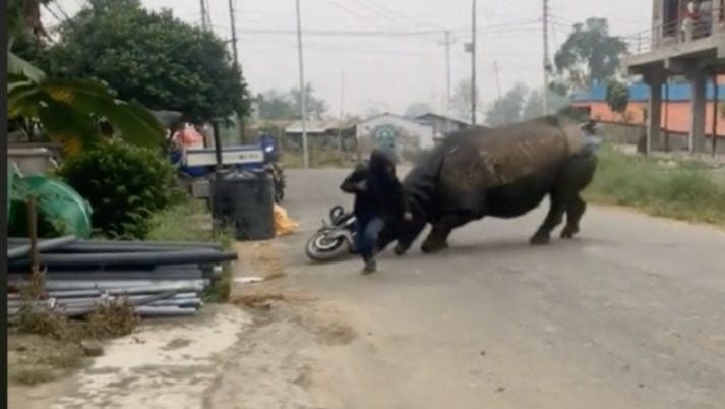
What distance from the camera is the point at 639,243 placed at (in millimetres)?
16125

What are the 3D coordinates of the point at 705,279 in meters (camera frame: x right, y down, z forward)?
(3.65, 0.80, 12.34)

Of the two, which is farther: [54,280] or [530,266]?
[530,266]

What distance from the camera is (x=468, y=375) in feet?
26.0

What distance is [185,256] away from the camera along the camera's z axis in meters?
10.0

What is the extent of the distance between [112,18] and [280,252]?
460 inches

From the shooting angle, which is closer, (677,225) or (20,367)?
(20,367)

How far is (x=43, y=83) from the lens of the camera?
8984 millimetres

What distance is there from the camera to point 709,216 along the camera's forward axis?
2117 cm

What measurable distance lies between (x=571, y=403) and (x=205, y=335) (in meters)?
3.18

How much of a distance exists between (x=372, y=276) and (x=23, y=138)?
944cm

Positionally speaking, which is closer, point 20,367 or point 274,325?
point 20,367

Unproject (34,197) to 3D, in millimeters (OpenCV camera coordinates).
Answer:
(-2913, -59, 10273)

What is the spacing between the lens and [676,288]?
11.7 metres

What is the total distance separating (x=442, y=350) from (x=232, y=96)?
19.6 metres

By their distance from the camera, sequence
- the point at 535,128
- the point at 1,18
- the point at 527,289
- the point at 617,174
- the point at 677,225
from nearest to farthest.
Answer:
the point at 1,18 → the point at 527,289 → the point at 535,128 → the point at 677,225 → the point at 617,174

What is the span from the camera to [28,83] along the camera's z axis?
897cm

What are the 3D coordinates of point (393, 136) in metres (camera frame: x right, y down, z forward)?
(0.42, -0.92, 15.81)

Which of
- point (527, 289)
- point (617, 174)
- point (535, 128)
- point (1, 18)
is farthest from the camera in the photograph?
point (617, 174)

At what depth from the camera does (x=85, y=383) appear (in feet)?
23.3

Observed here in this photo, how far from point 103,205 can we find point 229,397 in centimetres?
803

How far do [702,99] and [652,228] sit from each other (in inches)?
1041

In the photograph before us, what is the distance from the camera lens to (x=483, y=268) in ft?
44.7
